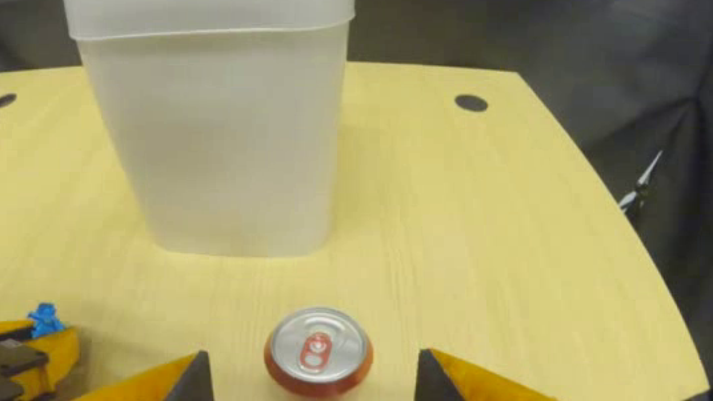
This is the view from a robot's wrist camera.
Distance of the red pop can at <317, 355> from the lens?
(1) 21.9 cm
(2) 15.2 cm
(1) 21.9 cm
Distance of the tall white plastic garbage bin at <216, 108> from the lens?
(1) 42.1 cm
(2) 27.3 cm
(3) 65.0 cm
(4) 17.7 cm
(2) 27.3 cm
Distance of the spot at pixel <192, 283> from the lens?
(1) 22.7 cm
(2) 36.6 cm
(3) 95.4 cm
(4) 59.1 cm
(2) 36.6 cm
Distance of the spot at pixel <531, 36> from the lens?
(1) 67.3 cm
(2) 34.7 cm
(1) 67.3 cm
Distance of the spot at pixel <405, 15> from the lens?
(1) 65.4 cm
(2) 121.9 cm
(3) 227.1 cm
(1) 65.4 cm
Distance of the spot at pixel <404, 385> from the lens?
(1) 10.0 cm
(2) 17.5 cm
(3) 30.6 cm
(3) 30.6 cm
